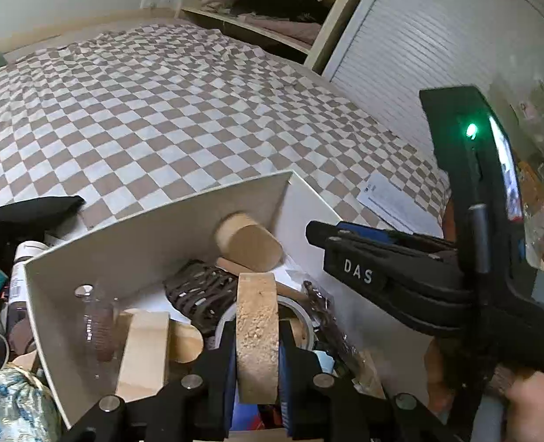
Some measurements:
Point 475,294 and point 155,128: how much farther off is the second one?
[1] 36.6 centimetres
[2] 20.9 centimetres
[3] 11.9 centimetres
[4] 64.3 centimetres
[1]
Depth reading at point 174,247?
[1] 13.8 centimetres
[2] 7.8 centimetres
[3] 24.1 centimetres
[3]
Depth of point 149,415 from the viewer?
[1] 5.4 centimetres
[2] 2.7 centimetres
[1]
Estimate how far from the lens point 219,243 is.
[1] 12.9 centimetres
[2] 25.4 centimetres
[2]
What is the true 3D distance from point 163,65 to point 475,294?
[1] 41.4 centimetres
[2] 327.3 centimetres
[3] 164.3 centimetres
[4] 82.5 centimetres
[4]
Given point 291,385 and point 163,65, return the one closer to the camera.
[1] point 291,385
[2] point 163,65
[1]
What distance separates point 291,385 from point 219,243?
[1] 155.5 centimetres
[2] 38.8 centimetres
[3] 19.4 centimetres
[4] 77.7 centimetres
[3]
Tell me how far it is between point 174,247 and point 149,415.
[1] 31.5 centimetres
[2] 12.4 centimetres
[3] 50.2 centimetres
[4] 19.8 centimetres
[4]
